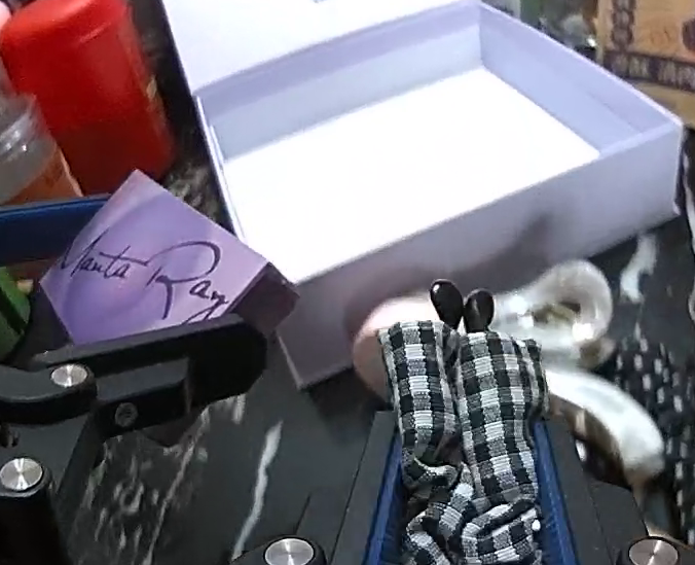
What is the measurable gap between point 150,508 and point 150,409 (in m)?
0.174

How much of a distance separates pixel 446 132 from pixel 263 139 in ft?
0.432

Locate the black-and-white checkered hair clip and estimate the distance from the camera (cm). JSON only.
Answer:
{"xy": [470, 552], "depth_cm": 9.8}

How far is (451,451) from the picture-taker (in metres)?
0.114

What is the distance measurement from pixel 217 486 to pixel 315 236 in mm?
157

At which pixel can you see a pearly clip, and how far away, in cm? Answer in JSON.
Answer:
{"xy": [588, 356], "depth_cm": 23.8}

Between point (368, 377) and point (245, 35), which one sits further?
point (245, 35)

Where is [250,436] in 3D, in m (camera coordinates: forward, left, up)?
(0.281, 0.046, -0.069)

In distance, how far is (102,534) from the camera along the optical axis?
260 mm

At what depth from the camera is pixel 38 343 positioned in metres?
0.365

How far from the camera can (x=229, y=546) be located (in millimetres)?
243

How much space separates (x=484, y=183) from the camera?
1.189 feet

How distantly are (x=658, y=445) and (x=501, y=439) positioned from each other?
0.117 metres

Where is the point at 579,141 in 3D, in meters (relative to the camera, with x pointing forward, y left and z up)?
(0.372, -0.144, 0.089)

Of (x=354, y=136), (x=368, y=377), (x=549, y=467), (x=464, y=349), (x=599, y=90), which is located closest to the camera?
(x=549, y=467)

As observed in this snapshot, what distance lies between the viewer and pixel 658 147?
28.0cm

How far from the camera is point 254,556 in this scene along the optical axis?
0.081 m

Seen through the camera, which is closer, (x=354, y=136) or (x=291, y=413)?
(x=291, y=413)

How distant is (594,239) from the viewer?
30.1cm
